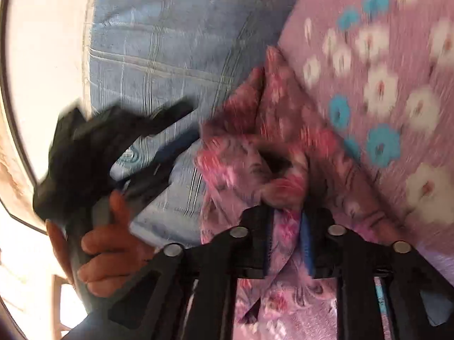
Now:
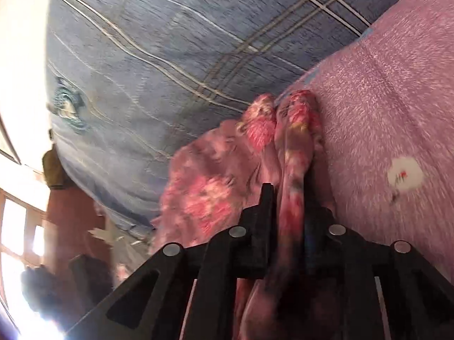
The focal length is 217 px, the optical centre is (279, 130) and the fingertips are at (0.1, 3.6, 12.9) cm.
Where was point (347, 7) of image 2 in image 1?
out of view
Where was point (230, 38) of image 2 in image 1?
[229, 41]
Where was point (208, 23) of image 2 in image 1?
[213, 38]
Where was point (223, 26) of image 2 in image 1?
[223, 36]
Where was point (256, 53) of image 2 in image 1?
[246, 43]
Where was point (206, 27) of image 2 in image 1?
[213, 41]
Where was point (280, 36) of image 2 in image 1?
[254, 28]
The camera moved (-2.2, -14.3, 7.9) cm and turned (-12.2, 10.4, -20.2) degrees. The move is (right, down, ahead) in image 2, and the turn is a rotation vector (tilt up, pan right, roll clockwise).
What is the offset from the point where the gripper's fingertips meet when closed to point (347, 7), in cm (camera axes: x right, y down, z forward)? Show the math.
Same point in image 1: out of view, so can't triangulate
Estimated depth ~ 15.3 cm
Right of the camera ~ 5.7 cm
Down from the camera ~ -10.2 cm
From the fingertips = (right, down, depth) - fingertips = (5.7, -10.2, 15.3) - (0.1, 3.6, 12.9) = (5.6, -13.8, 2.4) cm
If I closed now, would that point be between the fingertips? no
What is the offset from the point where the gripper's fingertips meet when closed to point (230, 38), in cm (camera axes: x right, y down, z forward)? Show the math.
Same point in image 1: (229, 41)
Lens distortion: too large to triangulate
Estimated depth ~ 17.9 cm
Right of the camera ~ -4.4 cm
Down from the camera ~ -8.2 cm
From the fingertips = (right, down, depth) - fingertips = (-4.4, -8.2, 17.9) - (0.1, 3.6, 12.9) = (-4.5, -11.8, 5.0) cm
If I closed now, would that point be between the fingertips? no
